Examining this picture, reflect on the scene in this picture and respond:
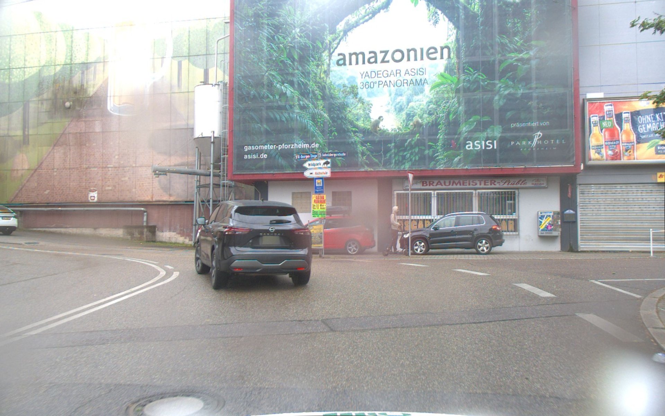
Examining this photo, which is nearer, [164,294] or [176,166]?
[164,294]

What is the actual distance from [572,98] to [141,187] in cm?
2712

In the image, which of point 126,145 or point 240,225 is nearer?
point 240,225

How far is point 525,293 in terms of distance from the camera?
9618 mm

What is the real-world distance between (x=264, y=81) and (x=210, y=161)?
28.2ft

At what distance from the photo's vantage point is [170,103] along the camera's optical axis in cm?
3741

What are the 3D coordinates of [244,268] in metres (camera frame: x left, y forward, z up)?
(1.59, 9.47, -1.03)

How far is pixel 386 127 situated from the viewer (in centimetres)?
2549

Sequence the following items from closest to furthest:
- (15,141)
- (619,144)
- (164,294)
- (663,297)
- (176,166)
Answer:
(663,297) < (164,294) < (619,144) < (176,166) < (15,141)

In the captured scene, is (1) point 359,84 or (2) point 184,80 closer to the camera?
(1) point 359,84

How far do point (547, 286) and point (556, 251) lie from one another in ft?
48.5

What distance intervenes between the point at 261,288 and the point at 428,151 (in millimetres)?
16651

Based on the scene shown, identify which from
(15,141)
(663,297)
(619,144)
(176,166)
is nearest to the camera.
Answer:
(663,297)

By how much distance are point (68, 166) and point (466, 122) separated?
28.2m

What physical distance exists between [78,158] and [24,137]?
463cm

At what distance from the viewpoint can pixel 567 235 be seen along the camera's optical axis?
80.7 feet

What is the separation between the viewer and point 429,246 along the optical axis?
2354 centimetres

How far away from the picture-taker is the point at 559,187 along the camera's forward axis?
2482 centimetres

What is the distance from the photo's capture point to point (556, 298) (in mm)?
9037

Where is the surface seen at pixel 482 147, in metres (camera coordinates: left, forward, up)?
(-6.38, 24.58, 2.41)

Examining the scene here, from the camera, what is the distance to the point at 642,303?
8.45 metres

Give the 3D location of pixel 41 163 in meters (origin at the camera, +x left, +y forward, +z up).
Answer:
(20.78, 39.20, 2.75)

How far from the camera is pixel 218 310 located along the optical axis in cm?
831
